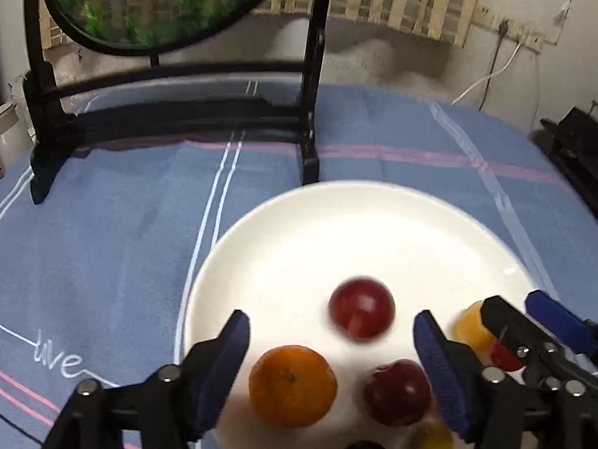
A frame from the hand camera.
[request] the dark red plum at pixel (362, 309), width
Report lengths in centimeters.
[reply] 4.0 cm
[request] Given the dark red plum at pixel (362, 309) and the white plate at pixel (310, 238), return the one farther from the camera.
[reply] That's the white plate.
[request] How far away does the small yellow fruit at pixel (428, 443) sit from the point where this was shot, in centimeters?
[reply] Depth: 12.6 cm.
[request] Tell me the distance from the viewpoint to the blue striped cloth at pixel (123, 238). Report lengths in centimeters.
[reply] The blue striped cloth at pixel (123, 238) sits about 21.3 cm away.
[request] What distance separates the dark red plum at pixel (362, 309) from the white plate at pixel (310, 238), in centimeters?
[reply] About 8.3 cm apart.
